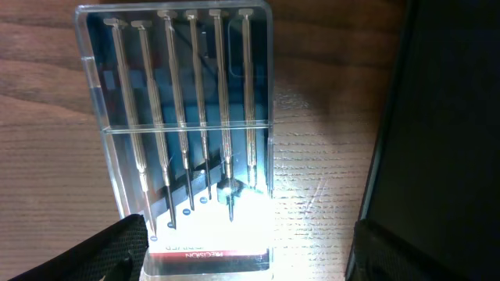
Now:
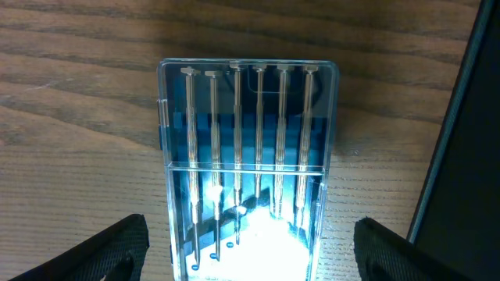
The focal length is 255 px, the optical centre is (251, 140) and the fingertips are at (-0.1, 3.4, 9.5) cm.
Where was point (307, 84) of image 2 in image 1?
[244, 31]
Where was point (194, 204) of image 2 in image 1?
[141, 171]
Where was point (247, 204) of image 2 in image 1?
[198, 167]
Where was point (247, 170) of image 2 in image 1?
[191, 128]
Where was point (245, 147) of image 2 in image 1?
[187, 105]
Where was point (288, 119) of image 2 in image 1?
[228, 72]
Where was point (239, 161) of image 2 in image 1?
[182, 121]
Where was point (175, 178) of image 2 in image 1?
[117, 144]
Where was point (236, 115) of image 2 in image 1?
[172, 70]
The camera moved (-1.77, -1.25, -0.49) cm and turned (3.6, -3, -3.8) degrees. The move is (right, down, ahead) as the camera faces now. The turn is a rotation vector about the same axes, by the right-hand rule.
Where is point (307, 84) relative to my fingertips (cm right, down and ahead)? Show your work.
In image 1: (244, 31)
Lens distortion: small
With the camera's turn undone = (244, 31) rotated by (-3.6, 3, 3.8) degrees = (264, 50)
Shift in x = 264 − 307 = -43 px
Pixels from centre = 264 − 251 = 13 px
Depth = (focal length × move right − pixels from centre × move ahead) ÷ shift = (255 × (-1.77) − 13 × (-0.49)) ÷ (-43) = (-451.35 − (-6.37)) ÷ (-43) = -444.98 ÷ (-43) = 10.3 cm
Right of the camera = (x − centre x) × depth ÷ focal length = (307 − 251) × 10.3 ÷ 255 = 2.3 cm
Down from the camera = (y − centre y) × depth ÷ focal length = (84 − 140) × 10.3 ÷ 255 = -2.3 cm
From the fingertips = (right, down, depth) − fingertips = (2.3, -2.3, 10.3) − (-0.1, 3.4, 9.5) = (2.4, -5.7, 0.8) cm
Between the fingers? no
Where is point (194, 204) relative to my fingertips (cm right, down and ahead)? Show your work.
In image 1: (141, 171)
Lens distortion: small
With the camera's turn undone = (141, 171) rotated by (-3.6, 3, 3.8) degrees = (153, 180)
Shift in x = 153 − 194 = -41 px
Pixels from centre = 153 − 251 = -98 px
Depth = (focal length × move right − pixels from centre × move ahead) ÷ shift = (255 × (-1.77) − (-98) × (-0.49)) ÷ (-41) = (-451.35 − 48.02) ÷ (-41) = -499.37 ÷ (-41) = 12.2 cm
Right of the camera = (x − centre x) × depth ÷ focal length = (194 − 251) × 12.2 ÷ 255 = -2.7 cm
Down from the camera = (y − centre y) × depth ÷ focal length = (204 − 140) × 12.2 ÷ 255 = 3.1 cm
From the fingertips = (right, down, depth) − fingertips = (-2.7, 3.1, 12.2) − (-0.1, 3.4, 9.5) = (-2.6, -0.3, 2.7) cm
Between the fingers? no
